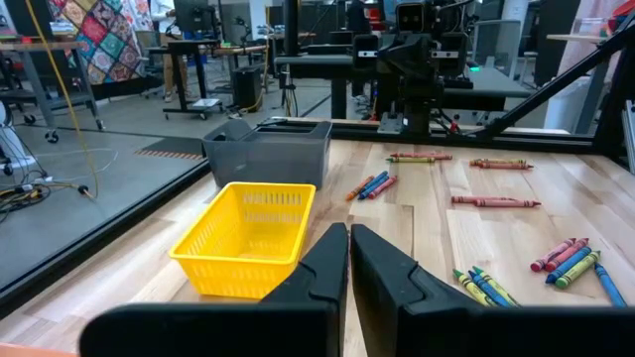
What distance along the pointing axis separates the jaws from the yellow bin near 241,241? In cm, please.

It's 24.5cm.

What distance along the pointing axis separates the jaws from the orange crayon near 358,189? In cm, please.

It's 37.2cm.

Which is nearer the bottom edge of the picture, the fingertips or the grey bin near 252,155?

The fingertips are nearer the bottom of the picture than the grey bin near 252,155.

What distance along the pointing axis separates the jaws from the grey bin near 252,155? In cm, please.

It's 37.5cm.

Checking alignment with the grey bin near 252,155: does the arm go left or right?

Left, no doubt.

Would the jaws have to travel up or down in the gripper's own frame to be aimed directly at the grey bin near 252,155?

The gripper should go down.

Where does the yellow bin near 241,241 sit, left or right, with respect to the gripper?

Left.

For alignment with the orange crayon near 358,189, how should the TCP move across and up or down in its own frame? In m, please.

Go 0.048m right and 0.129m down.

